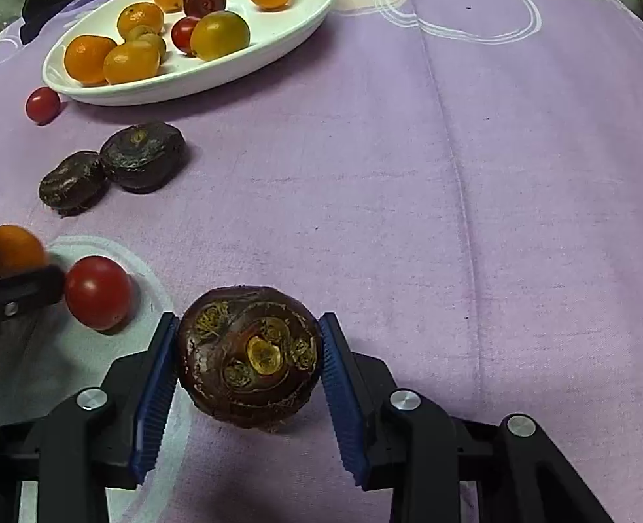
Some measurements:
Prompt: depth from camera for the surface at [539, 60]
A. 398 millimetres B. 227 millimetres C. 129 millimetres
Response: B

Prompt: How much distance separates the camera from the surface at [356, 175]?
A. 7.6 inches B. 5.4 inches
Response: A

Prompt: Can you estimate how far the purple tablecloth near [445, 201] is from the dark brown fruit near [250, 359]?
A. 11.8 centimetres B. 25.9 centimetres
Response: A

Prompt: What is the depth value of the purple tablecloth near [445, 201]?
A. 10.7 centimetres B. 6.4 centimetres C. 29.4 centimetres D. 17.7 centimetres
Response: D

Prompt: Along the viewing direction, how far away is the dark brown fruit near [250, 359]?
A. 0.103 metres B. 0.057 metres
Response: A

